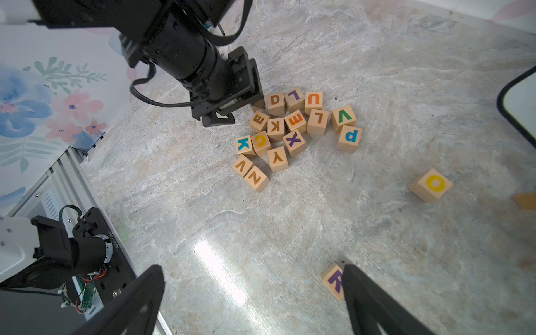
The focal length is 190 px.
If a tool sweeps the wooden block at 430,185 leftward in the camera image, does the wooden block at 430,185 get closer to the light-wood letter block at 319,117?
Answer: yes
If a visual-servo error is the wooden block at 430,185's pixel position minus the light-wood letter block at 319,117's, does the x part of that error point left or right?
Answer: right
